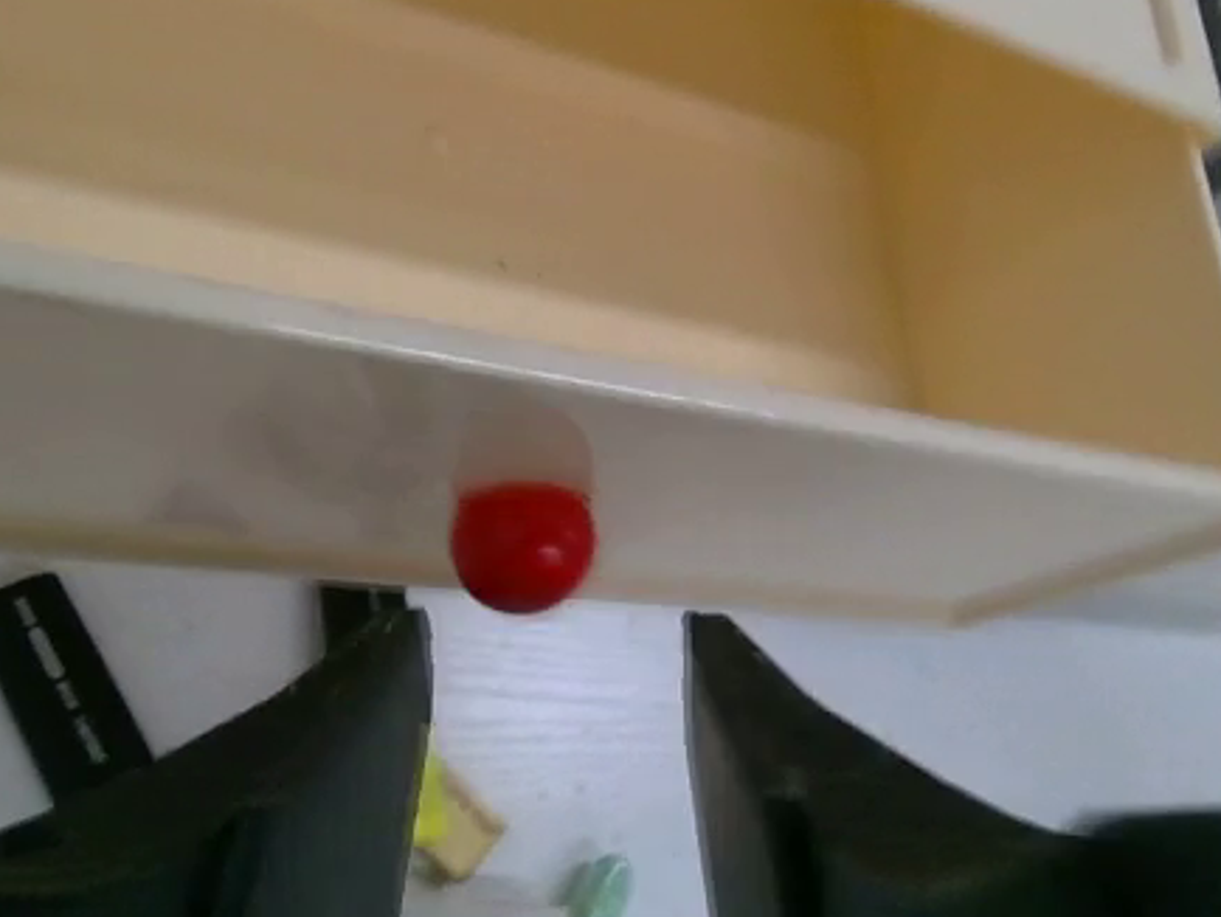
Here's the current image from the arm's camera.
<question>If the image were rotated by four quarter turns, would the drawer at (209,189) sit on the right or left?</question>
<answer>Left.</answer>
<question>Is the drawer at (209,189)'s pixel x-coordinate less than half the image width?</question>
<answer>Yes.</answer>
